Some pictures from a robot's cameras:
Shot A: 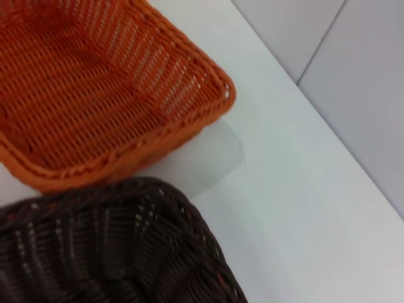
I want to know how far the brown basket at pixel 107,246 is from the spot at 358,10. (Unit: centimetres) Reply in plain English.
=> approx 34.9 cm
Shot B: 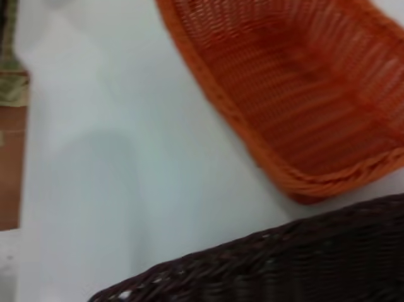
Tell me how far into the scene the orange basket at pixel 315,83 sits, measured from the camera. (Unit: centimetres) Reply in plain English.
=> Around 42.5 cm.
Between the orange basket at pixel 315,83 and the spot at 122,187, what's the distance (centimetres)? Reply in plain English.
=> approx 23.8 cm
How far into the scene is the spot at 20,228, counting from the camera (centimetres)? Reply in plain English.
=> Somewhere near 34.5 cm.
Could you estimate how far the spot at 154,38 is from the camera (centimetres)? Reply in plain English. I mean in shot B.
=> Roughly 48.7 cm from the viewpoint.
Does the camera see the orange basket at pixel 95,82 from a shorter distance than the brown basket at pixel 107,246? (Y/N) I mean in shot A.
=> N
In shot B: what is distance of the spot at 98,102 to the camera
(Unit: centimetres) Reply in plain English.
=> The depth is 42.6 cm.
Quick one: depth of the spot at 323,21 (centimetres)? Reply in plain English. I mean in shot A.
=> Approximately 45.8 cm.
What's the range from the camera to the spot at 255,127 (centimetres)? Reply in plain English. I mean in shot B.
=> I'd say 39.1 cm.
